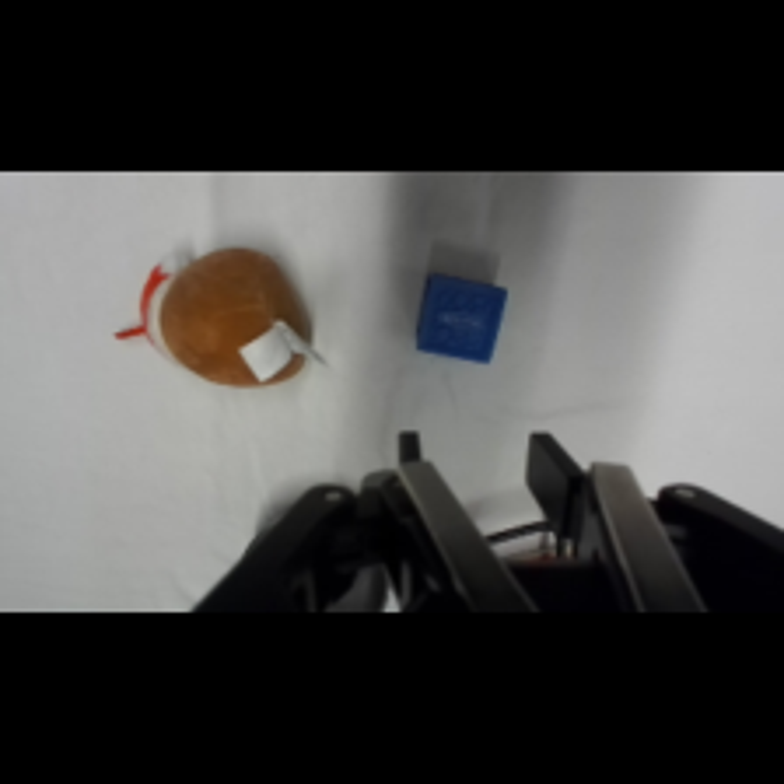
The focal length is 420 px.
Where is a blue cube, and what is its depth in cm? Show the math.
Location: (460, 320)
Opposite edges: (421, 311), (500, 326)
Size in the image = √((500 − 421)² + (326 − 311)²) = 80 px
Real size ≈ 5.8 cm
Distance from the camera = focal length × real size ÷ size in the image = 420 × 5.8 ÷ 80 = 30.4 cm
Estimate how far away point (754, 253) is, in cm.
33.8
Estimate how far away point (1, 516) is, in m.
0.41
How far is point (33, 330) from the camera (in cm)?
36.3
